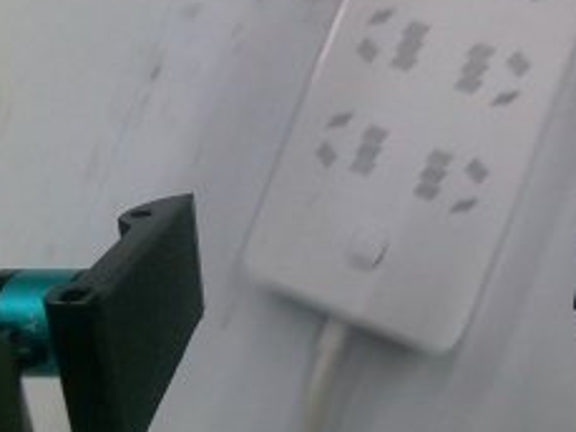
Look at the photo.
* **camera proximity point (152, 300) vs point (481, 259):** point (152, 300)
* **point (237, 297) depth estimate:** 0.238 metres
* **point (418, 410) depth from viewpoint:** 0.220 metres
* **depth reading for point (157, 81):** 0.252 metres
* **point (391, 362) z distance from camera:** 0.223 metres
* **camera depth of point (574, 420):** 0.207 metres
